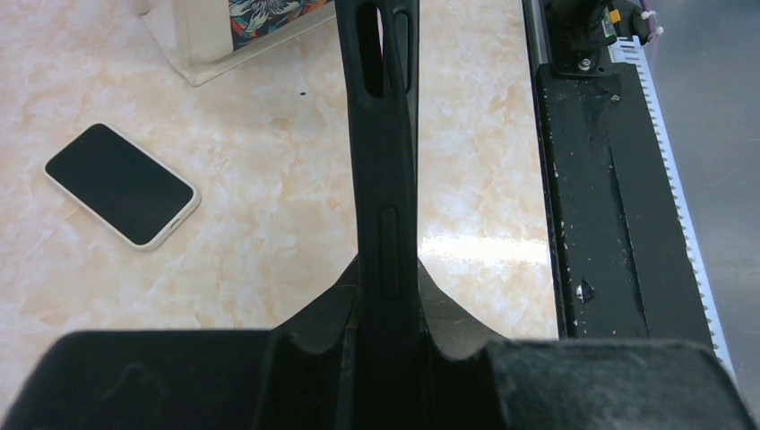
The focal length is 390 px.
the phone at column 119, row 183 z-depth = 14.5in
